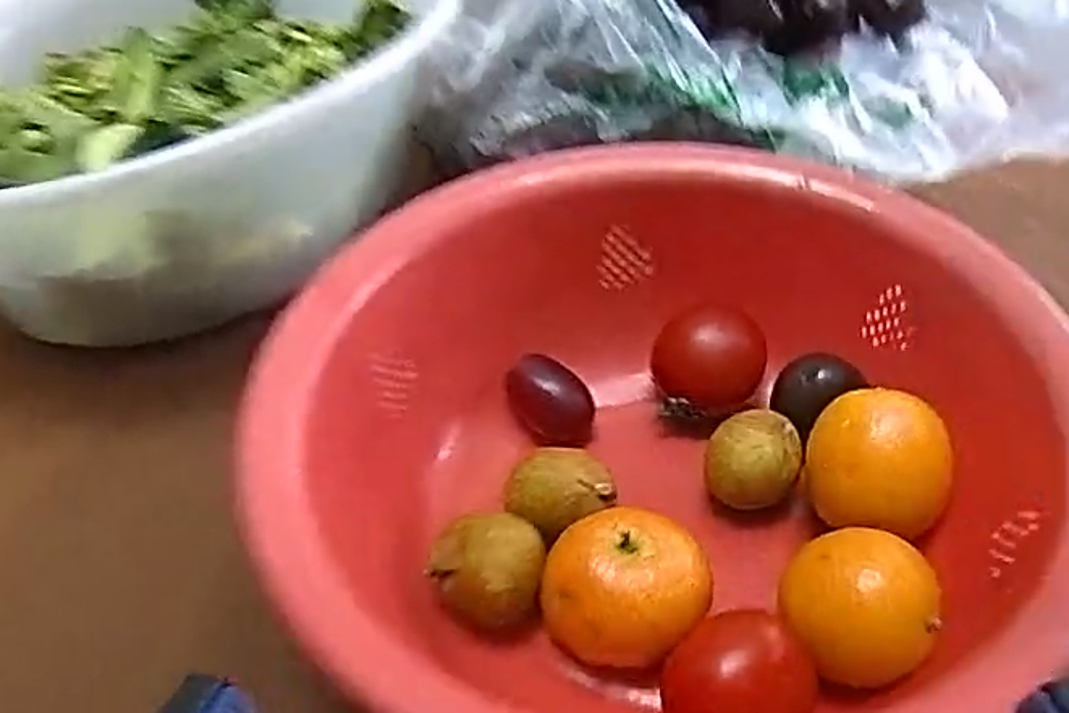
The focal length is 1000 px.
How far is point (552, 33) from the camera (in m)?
0.327
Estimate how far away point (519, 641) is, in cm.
22.7
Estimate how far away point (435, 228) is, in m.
0.255
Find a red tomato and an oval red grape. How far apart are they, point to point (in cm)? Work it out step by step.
Red tomato: at (739, 675), depth ≈ 19.8 cm
Oval red grape: at (550, 396), depth ≈ 26.9 cm
Difference across the image ≈ 7.3 cm
Depth difference = 26.9 - 19.8 = 7.1 cm
Total distance = √(difference across the image² + depth difference²) = √(7.3² + 7.1²) = 10.2 cm
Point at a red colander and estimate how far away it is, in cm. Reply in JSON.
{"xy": [380, 426], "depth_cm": 24.1}
